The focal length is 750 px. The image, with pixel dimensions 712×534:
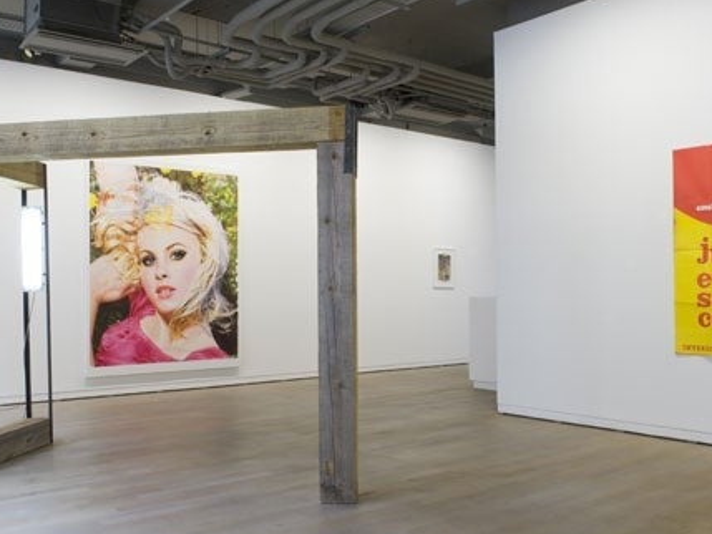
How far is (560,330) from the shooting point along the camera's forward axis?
7.60 metres

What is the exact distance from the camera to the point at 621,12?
7.26 metres

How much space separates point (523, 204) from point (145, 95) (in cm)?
520

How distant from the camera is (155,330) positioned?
986cm

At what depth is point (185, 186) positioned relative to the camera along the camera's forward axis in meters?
10.3

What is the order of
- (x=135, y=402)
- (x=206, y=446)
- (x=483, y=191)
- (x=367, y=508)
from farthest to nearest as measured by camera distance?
(x=483, y=191) > (x=135, y=402) > (x=206, y=446) > (x=367, y=508)

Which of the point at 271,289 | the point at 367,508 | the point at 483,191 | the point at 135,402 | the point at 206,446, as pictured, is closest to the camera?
the point at 367,508

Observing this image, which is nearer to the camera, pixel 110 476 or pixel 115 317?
pixel 110 476

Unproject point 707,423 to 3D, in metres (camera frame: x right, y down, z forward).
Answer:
(2.99, 1.34, 6.46)

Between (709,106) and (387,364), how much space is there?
705 cm

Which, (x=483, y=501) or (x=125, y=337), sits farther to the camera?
(x=125, y=337)

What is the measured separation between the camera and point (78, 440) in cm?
660

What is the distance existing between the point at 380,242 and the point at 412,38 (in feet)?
11.6

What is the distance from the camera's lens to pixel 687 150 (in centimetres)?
676

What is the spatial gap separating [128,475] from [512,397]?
14.0ft

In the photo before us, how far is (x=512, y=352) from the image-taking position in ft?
26.4

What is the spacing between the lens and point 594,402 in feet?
23.9

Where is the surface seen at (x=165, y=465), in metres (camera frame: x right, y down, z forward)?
(-1.46, 1.52, 5.65)

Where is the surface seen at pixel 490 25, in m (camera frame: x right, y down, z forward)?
(1.70, -3.06, 9.71)

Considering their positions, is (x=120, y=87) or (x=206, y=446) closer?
(x=206, y=446)

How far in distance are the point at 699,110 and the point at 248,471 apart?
492cm

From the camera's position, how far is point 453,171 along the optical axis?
13636 mm

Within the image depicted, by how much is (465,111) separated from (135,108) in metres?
5.30
